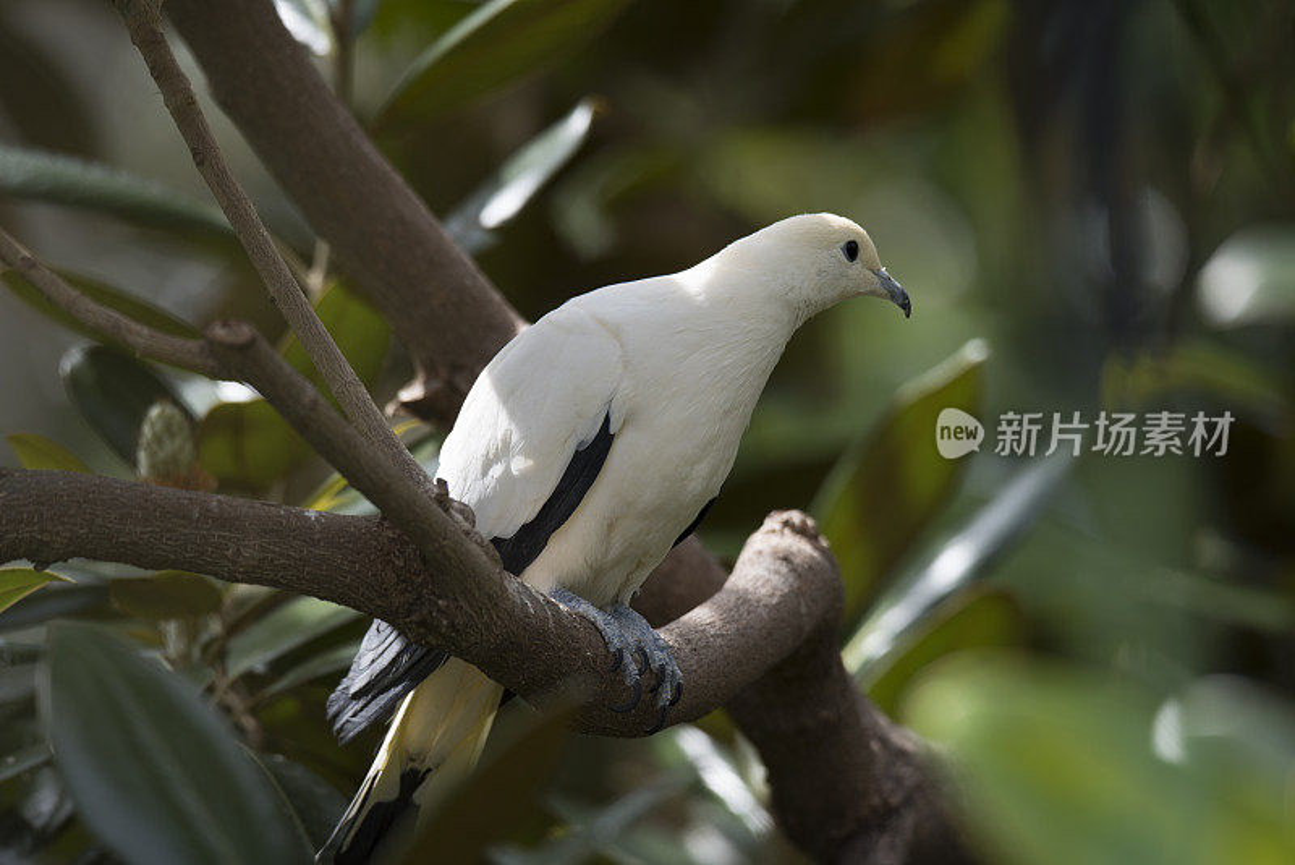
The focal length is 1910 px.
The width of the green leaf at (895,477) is two inches.
